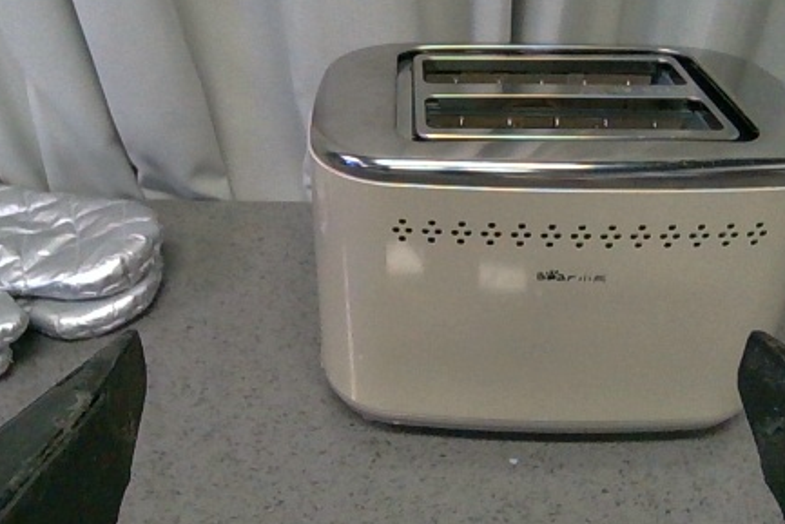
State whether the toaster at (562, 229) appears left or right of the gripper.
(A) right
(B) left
(A) right
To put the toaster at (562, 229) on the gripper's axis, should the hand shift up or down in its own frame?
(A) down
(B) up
(A) down
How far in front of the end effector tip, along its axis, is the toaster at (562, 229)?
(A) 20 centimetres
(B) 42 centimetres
(A) 20 centimetres
